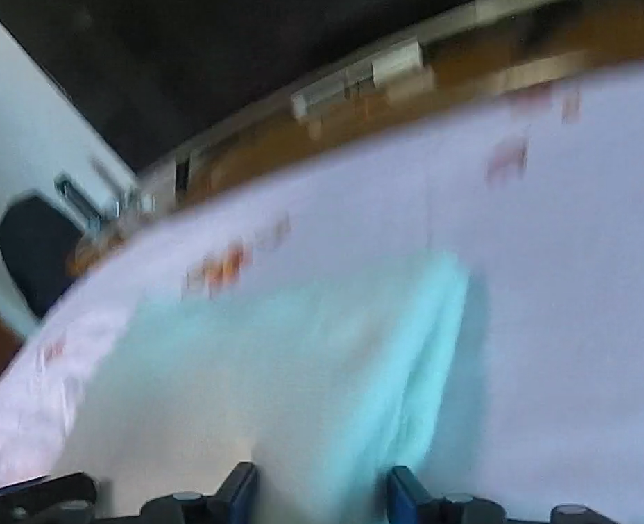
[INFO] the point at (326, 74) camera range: 34 inches.
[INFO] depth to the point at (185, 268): 16 inches.
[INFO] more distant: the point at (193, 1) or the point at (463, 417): The point at (193, 1).
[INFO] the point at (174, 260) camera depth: 17 inches.
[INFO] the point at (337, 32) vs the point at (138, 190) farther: The point at (138, 190).
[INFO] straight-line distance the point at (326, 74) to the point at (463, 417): 32 inches.
